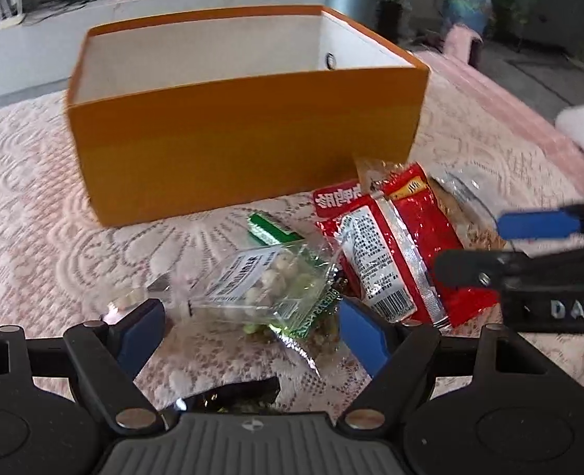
The open orange box at (x=246, y=135) has a depth from the camera of 28 centimetres.
The red packet at (x=396, y=250) has a depth from the camera of 24 centimetres.
The point at (x=552, y=214) has a depth from the camera of 18 centimetres.
The dark packet at (x=235, y=395) has a depth from the camera of 19 centimetres.
The point at (x=105, y=54) has a depth from the camera of 36 centimetres.
